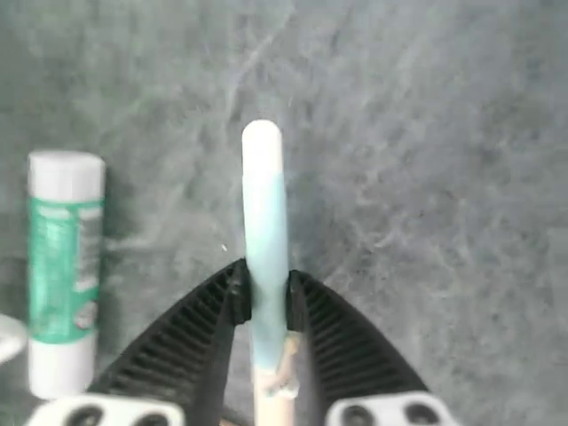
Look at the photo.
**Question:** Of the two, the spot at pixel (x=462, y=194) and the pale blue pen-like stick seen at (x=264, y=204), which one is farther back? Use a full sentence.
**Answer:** Of the spot at pixel (x=462, y=194) and the pale blue pen-like stick seen at (x=264, y=204), the one with the larger depth is the spot at pixel (x=462, y=194).

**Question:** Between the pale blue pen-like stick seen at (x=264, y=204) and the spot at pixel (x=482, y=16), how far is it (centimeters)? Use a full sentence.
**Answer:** The pale blue pen-like stick seen at (x=264, y=204) lies at a distance from the spot at pixel (x=482, y=16) of about 9.5 centimetres.

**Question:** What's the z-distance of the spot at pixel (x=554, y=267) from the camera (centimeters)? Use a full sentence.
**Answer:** From the lens, the spot at pixel (x=554, y=267) is about 14.6 centimetres away.

